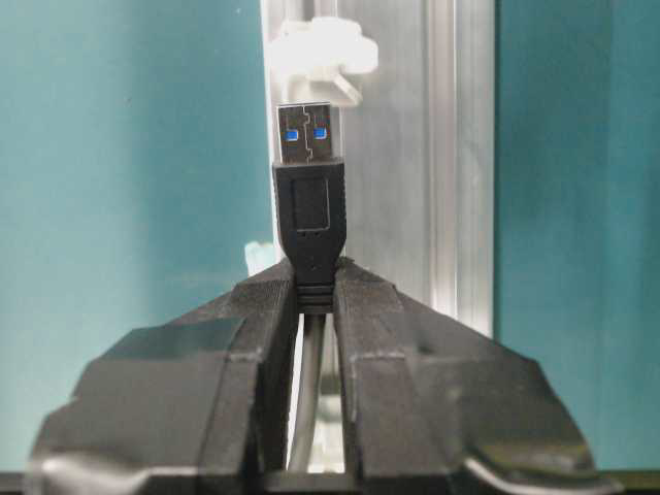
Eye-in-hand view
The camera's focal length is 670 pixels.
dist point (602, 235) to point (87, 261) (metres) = 0.161
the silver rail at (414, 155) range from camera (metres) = 0.180
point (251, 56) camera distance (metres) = 0.197
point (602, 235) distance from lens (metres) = 0.210
